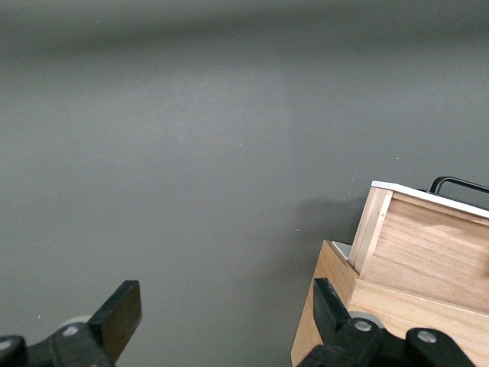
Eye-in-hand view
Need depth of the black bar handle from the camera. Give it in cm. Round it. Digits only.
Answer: 43
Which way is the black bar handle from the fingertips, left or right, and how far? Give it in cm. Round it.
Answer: 29 right
